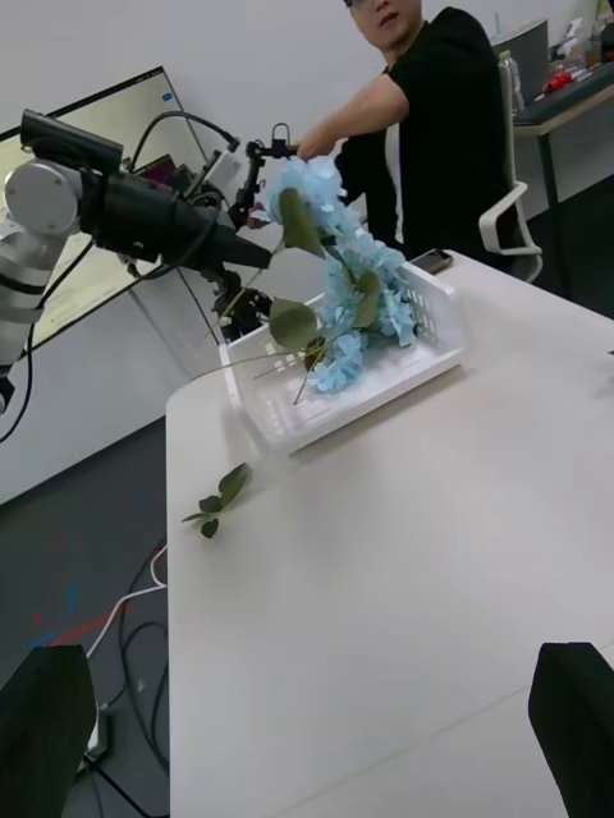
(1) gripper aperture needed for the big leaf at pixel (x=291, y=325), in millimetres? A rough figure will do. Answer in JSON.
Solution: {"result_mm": 88}
